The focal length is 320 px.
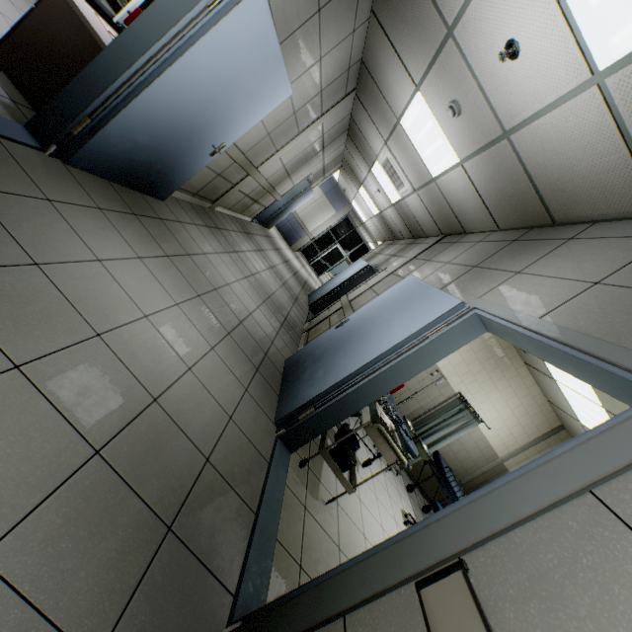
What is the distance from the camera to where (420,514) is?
5.83 meters

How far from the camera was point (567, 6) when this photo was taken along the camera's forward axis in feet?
6.06

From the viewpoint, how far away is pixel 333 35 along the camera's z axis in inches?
140

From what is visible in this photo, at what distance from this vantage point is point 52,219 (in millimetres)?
2090

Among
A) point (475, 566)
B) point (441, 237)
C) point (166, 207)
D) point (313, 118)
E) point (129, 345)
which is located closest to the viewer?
point (475, 566)

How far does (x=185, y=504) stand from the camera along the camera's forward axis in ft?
5.47

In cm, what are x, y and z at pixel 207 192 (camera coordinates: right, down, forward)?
(-179, -205, 523)

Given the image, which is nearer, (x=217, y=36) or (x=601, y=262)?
(x=601, y=262)

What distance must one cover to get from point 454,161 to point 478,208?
2.28 feet

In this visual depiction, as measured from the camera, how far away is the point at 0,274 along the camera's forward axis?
1.54 meters

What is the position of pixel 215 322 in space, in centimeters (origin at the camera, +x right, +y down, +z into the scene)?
(-104, 7, 327)

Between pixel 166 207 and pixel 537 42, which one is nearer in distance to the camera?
pixel 537 42

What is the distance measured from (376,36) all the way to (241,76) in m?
2.04

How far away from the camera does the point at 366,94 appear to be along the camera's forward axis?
5105 mm

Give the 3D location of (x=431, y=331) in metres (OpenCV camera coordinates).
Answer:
(0.99, 0.13, 2.73)

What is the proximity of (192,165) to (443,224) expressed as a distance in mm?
4190

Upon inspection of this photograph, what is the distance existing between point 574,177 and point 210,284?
11.8 ft

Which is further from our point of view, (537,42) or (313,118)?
(313,118)

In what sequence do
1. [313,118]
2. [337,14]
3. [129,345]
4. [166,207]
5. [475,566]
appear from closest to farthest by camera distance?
[475,566] → [129,345] → [337,14] → [166,207] → [313,118]

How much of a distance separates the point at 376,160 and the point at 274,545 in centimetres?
698

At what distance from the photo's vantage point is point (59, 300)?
175cm

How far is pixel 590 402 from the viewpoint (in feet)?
15.7

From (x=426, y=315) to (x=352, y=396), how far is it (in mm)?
995
